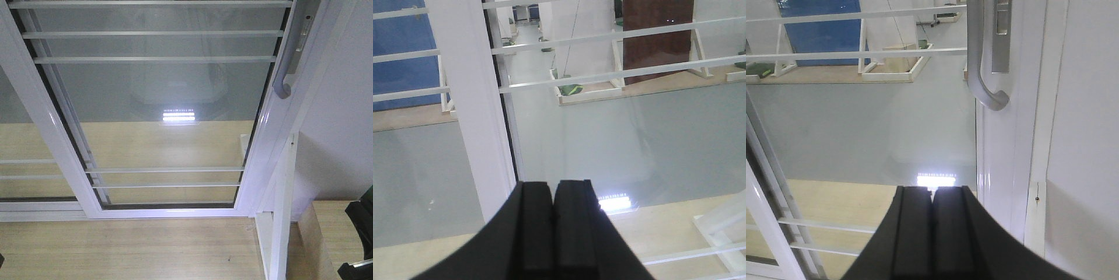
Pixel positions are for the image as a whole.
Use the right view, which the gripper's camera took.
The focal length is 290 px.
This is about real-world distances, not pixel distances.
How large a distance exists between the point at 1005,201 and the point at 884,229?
58.7 centimetres

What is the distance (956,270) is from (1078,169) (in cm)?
57.5

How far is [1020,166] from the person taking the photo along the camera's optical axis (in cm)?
58.2

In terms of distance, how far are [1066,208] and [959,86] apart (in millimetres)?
351

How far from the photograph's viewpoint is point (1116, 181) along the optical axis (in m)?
0.564

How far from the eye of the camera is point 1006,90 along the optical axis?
50.7 centimetres

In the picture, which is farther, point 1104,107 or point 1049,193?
point 1049,193

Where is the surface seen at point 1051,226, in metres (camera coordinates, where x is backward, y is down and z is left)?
(-0.650, 0.217, -0.271)

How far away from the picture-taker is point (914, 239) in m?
0.082

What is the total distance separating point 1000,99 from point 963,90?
0.250ft

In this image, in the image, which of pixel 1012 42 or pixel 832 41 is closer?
pixel 1012 42

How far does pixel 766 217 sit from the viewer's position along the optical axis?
865 millimetres

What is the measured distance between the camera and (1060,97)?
50.7cm

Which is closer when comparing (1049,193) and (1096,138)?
(1096,138)

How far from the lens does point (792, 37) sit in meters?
0.552

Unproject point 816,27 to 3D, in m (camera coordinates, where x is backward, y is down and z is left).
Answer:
(-0.531, -0.187, 0.209)

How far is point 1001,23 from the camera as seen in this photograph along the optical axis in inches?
17.84

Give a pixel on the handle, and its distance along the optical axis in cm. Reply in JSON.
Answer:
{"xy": [975, 58], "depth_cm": 43.8}
